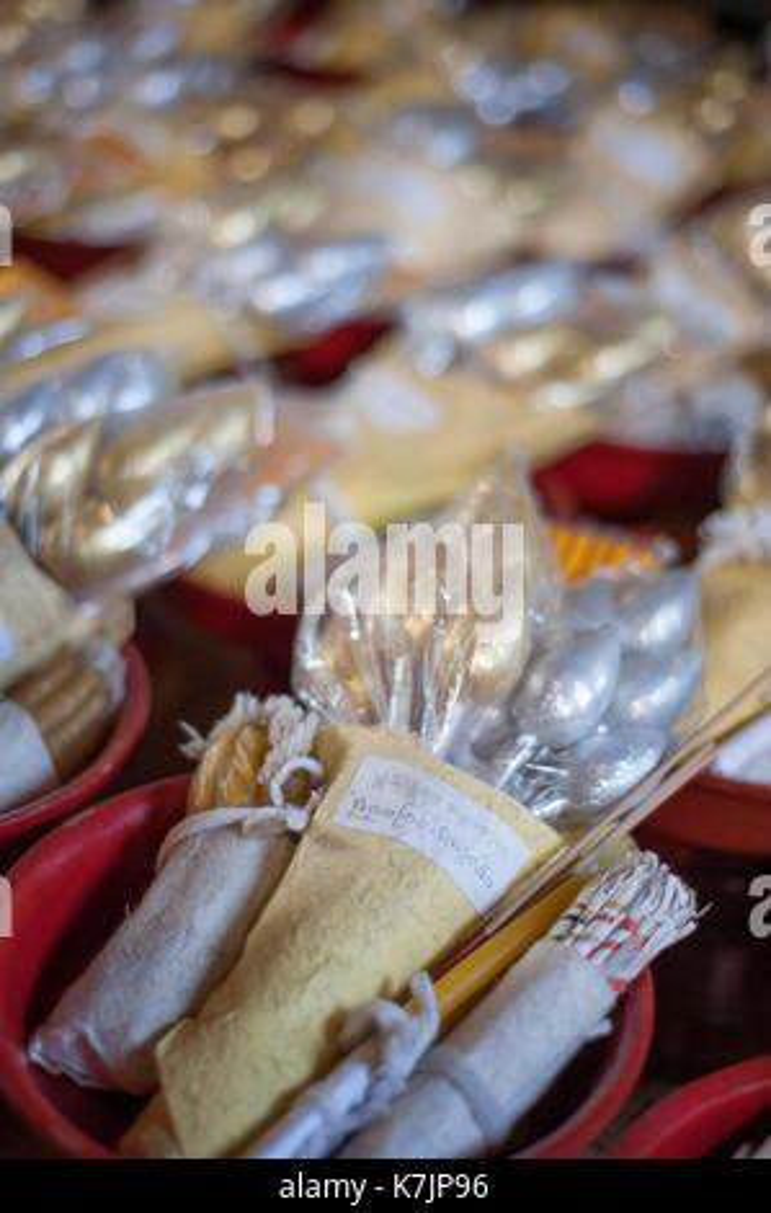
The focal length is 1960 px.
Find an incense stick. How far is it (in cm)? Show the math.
Location: (599, 840)
Endpoints: (475, 940), (715, 747)
Size in the image = √((715 - 475)² + (940 - 747)²) = 308 px
Real size ≈ 12.5 cm
Depth = focal length · real size / size in the image = 1960 · 12.5 / 308 = 79.5 cm
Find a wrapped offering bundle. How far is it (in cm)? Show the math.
Location: (370, 852)
Endpoints: (215, 1152), (535, 517)
Size in the image = √((535 - 215)² + (1152 - 517)²) = 711 px
Real size ≈ 27.1 cm
Depth = focal length · real size / size in the image = 1960 · 27.1 / 711 = 74.7 cm
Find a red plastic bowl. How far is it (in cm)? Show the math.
Location: (633, 481)
Endpoints: (537, 483), (718, 481)
Size in the image = √((718 - 537)² + (483 - 481)²) = 181 px
Real size ≈ 11.1 cm
Depth = focal length · real size / size in the image = 1960 · 11.1 / 181 = 120.2 cm
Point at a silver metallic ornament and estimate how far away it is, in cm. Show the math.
Location: (486, 308)
Endpoints: (408, 336), (581, 274)
Size in the image = √((581 - 408)² + (336 - 274)²) = 184 px
Real size ≈ 12.0 cm
Depth = focal length · real size / size in the image = 1960 · 12.0 / 184 = 127.8 cm
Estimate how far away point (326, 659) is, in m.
0.85
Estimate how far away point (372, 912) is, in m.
0.73
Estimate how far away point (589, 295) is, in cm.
132.9
